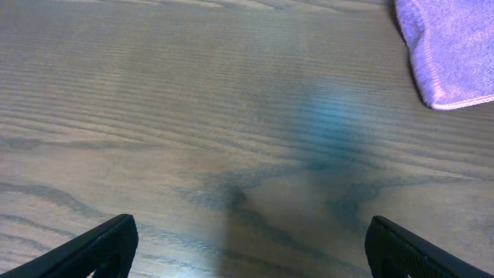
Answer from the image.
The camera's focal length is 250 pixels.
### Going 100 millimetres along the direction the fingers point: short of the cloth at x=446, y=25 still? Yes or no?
Yes.

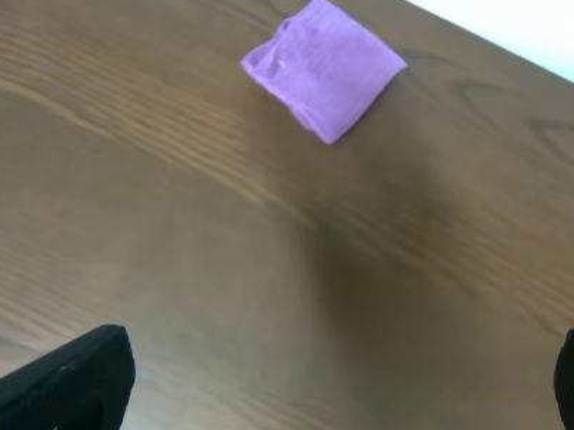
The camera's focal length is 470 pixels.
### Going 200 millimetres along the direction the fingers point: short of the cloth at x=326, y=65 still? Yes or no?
Yes.

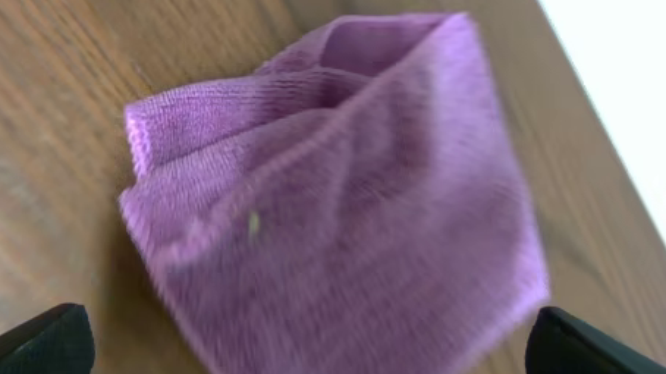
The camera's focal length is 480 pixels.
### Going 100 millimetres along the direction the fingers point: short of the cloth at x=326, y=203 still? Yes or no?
No.

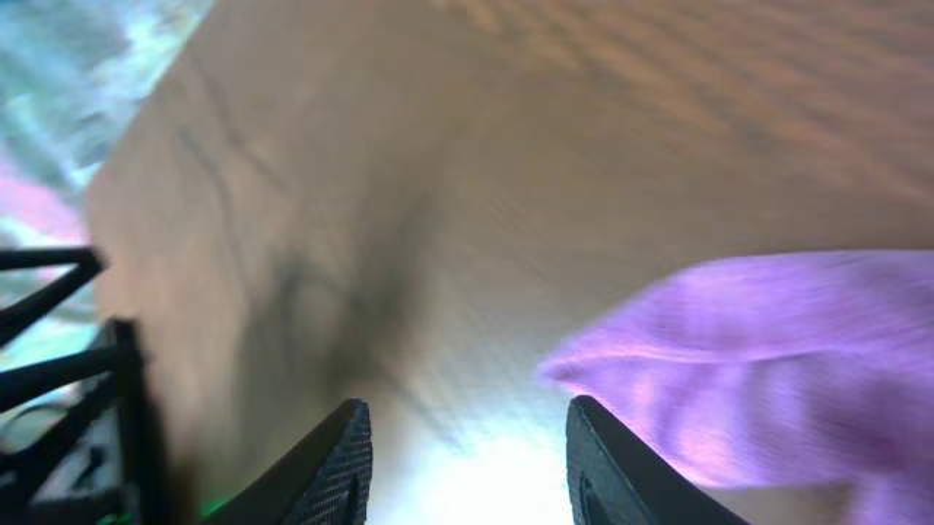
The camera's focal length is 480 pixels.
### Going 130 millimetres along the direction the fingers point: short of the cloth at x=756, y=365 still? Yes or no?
No.

